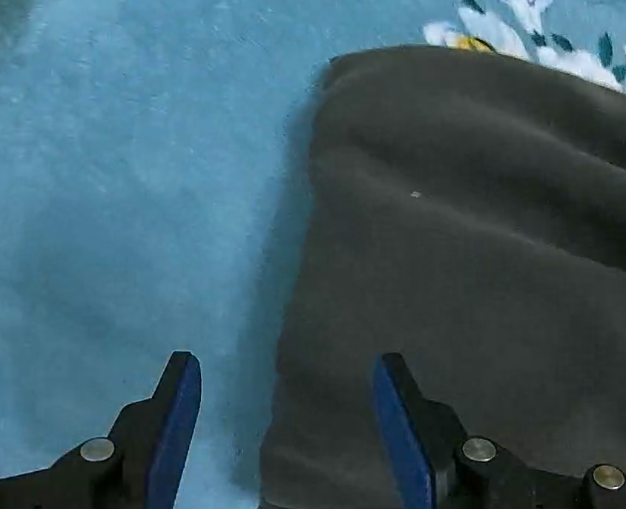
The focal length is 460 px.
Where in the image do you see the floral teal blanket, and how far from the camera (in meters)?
(108,153), 0.224 meters

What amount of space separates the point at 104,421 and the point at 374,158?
20.3 centimetres

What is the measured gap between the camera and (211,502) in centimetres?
23.7

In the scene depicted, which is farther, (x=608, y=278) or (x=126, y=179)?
(x=126, y=179)

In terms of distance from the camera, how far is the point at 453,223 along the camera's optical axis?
0.578ft

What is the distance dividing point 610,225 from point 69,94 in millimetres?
281

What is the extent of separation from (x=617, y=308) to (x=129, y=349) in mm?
244

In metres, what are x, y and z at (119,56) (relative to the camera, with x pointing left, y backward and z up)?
(0.106, -0.219, 0.110)

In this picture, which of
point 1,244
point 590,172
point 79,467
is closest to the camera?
point 79,467

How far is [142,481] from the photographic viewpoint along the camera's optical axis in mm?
68

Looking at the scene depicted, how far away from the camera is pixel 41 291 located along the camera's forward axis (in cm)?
22.3

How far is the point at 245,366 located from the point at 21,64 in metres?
0.219

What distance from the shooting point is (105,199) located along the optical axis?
225 millimetres

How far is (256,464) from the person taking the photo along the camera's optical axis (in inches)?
9.35

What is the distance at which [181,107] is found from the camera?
0.226 m

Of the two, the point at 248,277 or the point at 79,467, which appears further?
the point at 248,277

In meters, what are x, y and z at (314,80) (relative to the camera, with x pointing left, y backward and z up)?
(-0.002, -0.231, 0.092)

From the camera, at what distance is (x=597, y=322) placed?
0.560 feet
